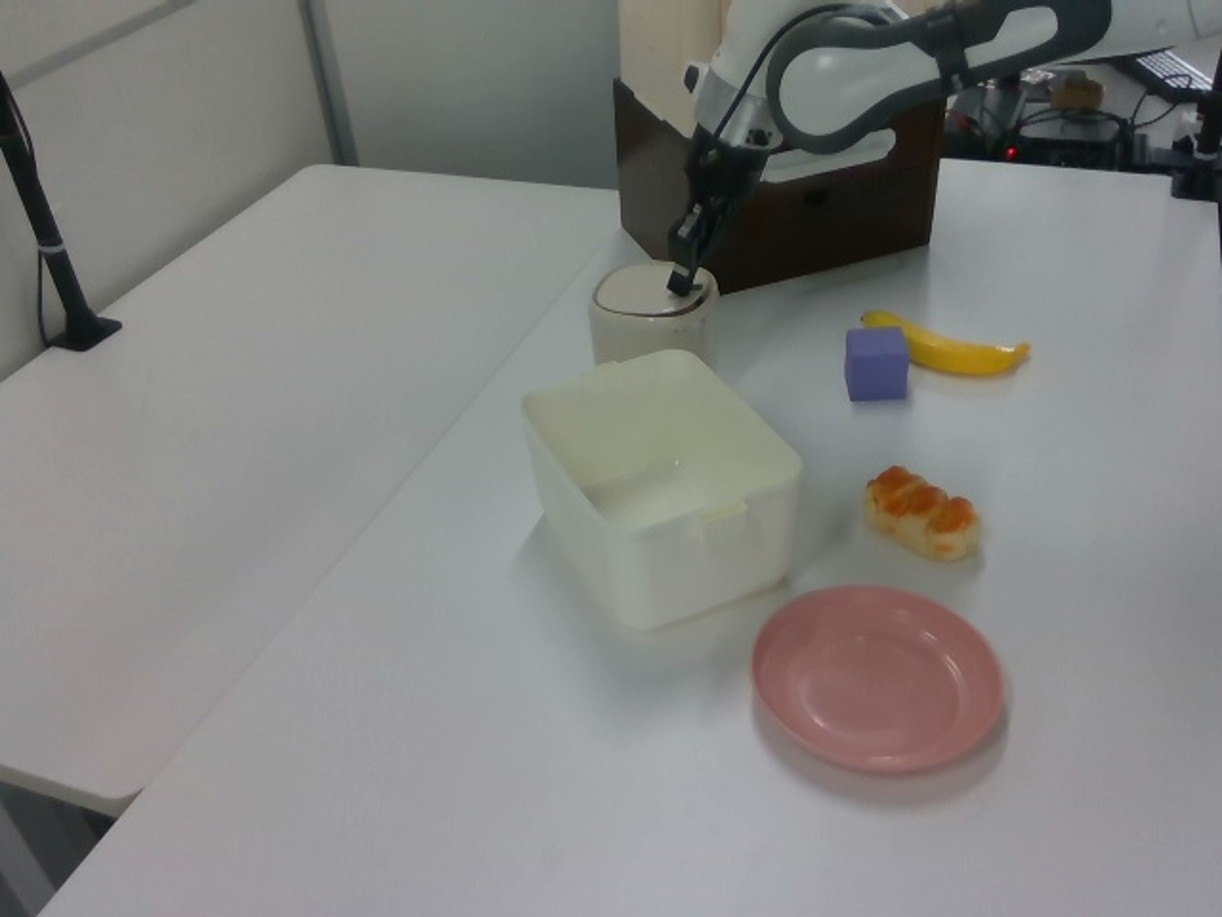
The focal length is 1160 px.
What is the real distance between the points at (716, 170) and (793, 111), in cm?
16.3
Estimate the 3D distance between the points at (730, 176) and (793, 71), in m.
0.176
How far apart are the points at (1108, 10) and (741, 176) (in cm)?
34.7
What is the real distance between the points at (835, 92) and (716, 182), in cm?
20.0
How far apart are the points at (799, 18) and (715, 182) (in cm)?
16.7
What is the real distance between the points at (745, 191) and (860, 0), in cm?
19.9
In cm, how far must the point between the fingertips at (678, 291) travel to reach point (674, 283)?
1.8
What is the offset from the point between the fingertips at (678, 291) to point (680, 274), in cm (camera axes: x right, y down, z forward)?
0.0, -1.4, -2.7
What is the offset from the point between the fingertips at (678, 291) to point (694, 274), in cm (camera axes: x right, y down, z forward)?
1.4, -1.4, -2.4
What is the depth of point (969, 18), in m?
0.861
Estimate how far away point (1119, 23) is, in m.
0.845
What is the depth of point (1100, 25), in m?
0.842
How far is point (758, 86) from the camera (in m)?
1.025
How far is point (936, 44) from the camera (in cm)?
87.4
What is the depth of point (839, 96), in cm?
90.7
